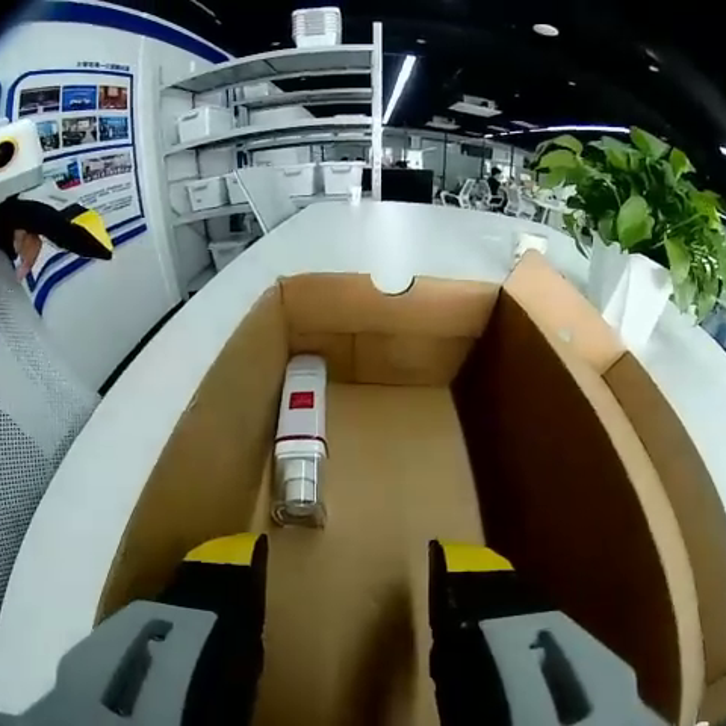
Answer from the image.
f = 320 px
Looking at the white tube, how wide is it? Answer: Looks like 1.1 inches.
How far off is the open shoe box from whoever took this picture? Answer: It's about 5.4 inches away.
